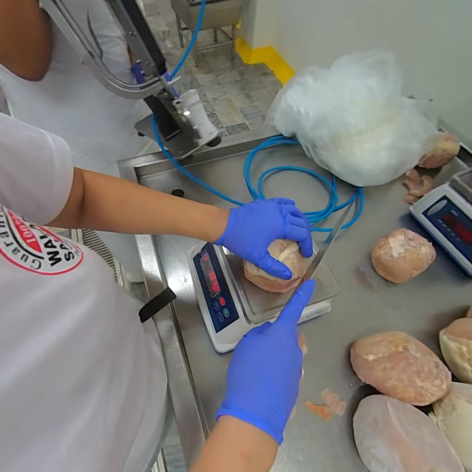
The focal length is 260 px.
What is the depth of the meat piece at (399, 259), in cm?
60.1
